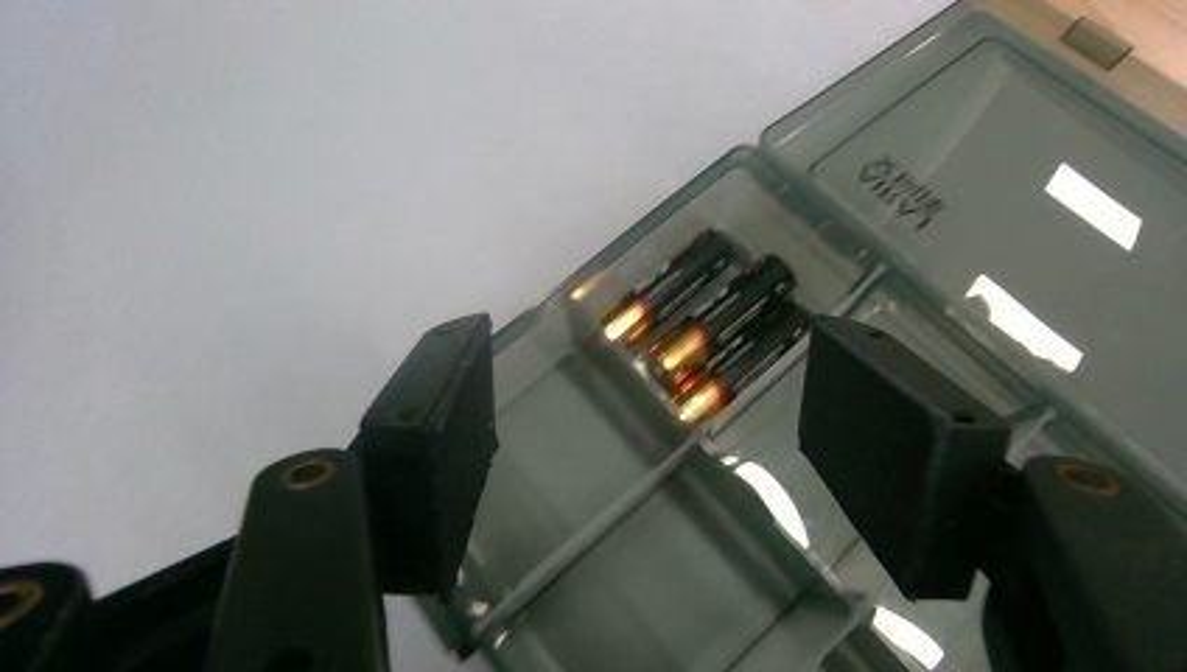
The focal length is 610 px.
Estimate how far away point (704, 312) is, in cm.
17.9
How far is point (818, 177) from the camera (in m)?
0.184
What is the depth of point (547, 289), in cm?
19.7
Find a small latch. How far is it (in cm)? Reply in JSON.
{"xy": [1101, 49], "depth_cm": 21.2}
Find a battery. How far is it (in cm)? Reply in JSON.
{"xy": [648, 303], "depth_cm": 18.0}
